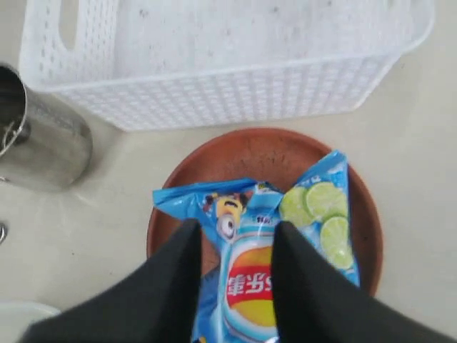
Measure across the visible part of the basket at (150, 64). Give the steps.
Real size ≈ 19.8 cm
Edge pixels: (19, 65), (392, 65)
Apparent size = 392 - 19 = 373 px
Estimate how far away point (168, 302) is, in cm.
6.8
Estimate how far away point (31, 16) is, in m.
0.200
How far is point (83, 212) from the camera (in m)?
0.269
